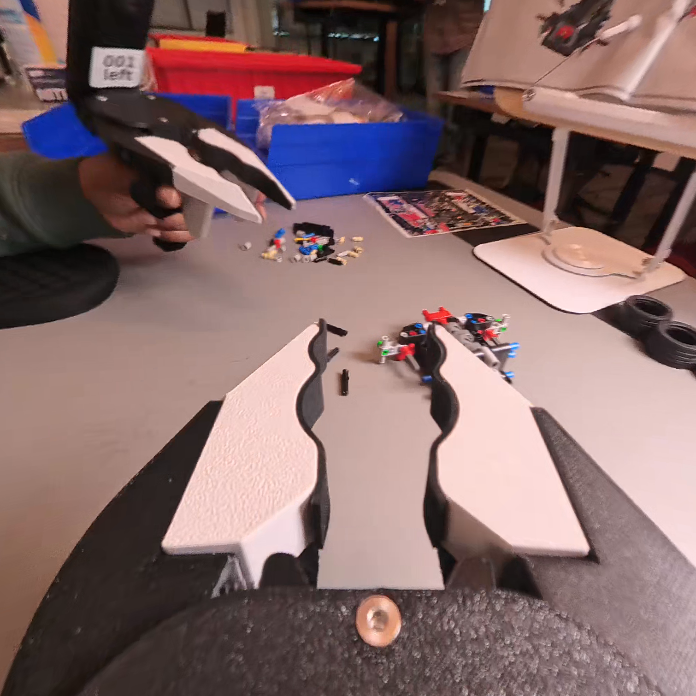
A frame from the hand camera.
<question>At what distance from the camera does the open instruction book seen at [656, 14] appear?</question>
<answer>approx. 0.294 m</answer>
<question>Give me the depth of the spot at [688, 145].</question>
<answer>approx. 0.284 m</answer>
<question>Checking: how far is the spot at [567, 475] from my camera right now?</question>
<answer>approx. 0.070 m</answer>
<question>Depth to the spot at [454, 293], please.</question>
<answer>approx. 0.385 m</answer>
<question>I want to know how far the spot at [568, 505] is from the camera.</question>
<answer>approx. 0.064 m</answer>
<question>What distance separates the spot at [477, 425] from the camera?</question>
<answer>approx. 0.084 m</answer>
